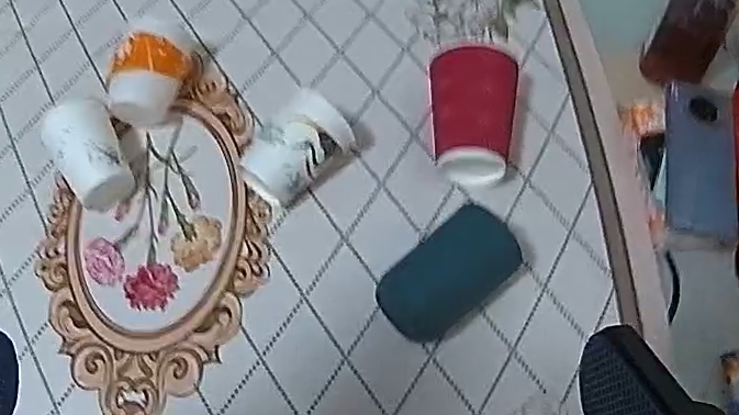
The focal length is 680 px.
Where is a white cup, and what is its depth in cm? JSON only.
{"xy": [80, 135], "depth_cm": 58.1}
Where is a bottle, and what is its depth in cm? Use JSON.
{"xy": [684, 46], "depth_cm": 59.0}
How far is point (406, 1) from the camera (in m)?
0.733
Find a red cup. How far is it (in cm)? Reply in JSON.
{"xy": [477, 80], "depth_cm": 57.2}
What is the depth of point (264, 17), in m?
0.732
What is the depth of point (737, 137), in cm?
53.4
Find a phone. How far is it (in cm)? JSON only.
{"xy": [702, 204], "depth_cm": 49.0}
